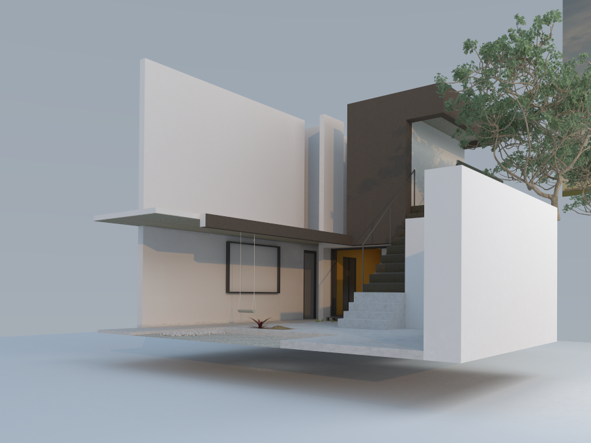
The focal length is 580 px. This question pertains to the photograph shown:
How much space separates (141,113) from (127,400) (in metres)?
7.19

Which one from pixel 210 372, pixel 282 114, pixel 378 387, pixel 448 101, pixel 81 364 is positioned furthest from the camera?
pixel 282 114

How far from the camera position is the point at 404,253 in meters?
13.1

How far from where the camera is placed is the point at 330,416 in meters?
6.58

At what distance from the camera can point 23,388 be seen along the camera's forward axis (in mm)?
8461

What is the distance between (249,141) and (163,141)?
282 cm

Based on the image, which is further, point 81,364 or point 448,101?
point 448,101

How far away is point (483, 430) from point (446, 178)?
9.76 ft

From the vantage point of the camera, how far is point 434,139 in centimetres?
1580

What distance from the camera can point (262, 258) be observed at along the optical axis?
15.3 metres

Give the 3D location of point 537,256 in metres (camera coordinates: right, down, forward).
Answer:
(3.90, 0.56, 9.17)

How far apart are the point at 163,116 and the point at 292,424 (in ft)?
28.9

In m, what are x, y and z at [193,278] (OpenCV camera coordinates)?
(-2.38, 1.33, 13.44)

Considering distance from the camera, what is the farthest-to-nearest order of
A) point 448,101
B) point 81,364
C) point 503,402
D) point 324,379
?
point 448,101 → point 81,364 → point 324,379 → point 503,402

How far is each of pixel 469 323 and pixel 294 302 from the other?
965 centimetres

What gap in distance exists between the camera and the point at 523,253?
8.61m

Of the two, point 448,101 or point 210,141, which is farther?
point 210,141

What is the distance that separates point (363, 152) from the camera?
15246 millimetres

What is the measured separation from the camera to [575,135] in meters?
12.3

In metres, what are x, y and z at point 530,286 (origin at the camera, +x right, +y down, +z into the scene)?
(3.66, 1.00, 8.82)

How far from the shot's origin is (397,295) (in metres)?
11.6

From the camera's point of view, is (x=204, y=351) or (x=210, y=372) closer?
(x=210, y=372)

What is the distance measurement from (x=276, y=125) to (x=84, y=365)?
8.24 meters
